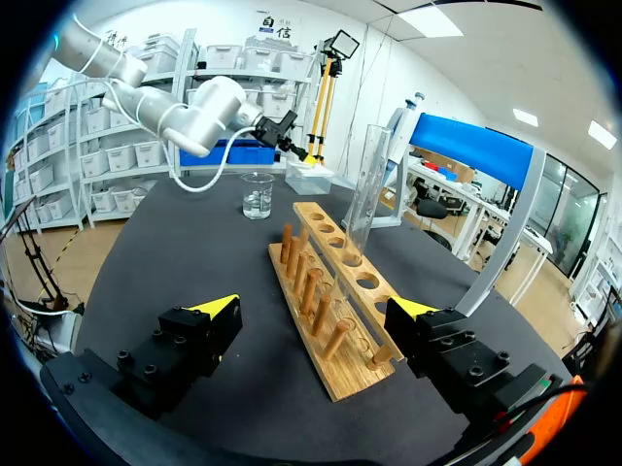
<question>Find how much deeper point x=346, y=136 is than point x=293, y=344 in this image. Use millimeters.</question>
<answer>2294 mm</answer>
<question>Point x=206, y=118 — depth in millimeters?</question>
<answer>300 mm</answer>
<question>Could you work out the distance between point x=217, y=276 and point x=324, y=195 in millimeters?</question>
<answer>399 mm</answer>
